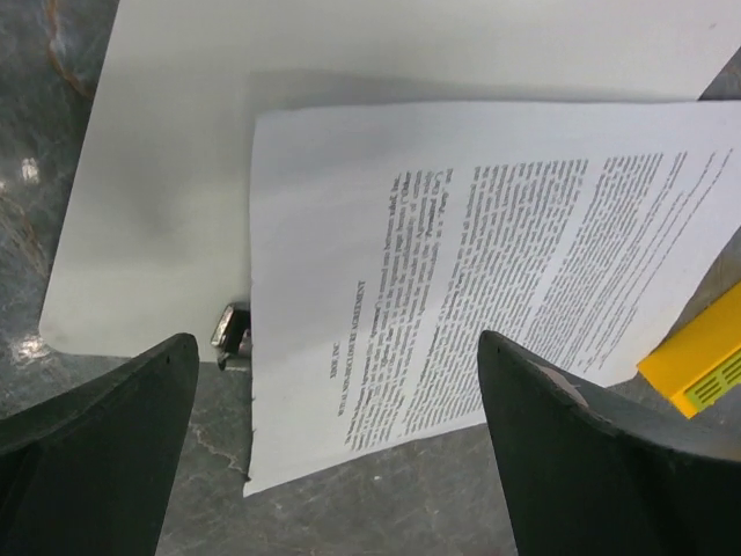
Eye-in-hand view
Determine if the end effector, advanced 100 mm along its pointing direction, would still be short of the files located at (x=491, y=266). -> No
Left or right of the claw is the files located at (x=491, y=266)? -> right
